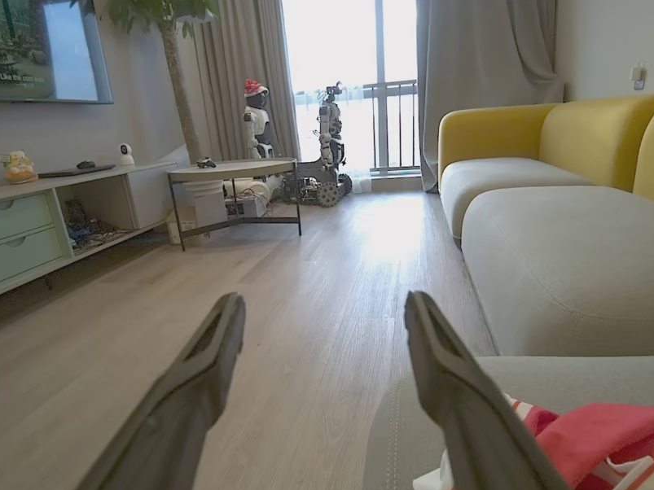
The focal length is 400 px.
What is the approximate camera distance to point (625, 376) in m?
0.439

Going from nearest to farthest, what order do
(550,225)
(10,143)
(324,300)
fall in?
(550,225), (324,300), (10,143)

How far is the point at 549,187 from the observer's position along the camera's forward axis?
4.948ft

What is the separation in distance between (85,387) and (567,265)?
1251 millimetres

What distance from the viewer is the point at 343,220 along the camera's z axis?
2776mm

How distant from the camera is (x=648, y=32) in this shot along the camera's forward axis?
184.3 cm

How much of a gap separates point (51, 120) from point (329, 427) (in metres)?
2.213

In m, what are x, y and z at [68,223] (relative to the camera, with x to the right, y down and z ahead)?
(-1.374, -0.114, 2.102)

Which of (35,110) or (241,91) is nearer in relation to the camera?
(35,110)

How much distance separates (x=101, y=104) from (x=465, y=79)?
2.713m

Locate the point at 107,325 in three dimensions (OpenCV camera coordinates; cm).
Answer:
(-82.4, 30.1, 149.6)

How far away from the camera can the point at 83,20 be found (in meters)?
2.282

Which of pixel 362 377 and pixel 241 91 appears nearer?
pixel 362 377

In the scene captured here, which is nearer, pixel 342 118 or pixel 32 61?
pixel 32 61

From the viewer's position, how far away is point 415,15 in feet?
11.119

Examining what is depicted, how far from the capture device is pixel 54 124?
2.145 m

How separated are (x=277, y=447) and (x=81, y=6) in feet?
8.742

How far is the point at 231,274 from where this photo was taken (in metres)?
1.928

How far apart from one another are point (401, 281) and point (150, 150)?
212.3 centimetres

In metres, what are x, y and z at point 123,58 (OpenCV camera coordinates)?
(-1.373, -1.260, 2.655)

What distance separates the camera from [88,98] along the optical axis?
2287 mm

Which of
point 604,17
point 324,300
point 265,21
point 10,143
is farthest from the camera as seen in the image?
point 265,21

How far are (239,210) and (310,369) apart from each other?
195.0cm
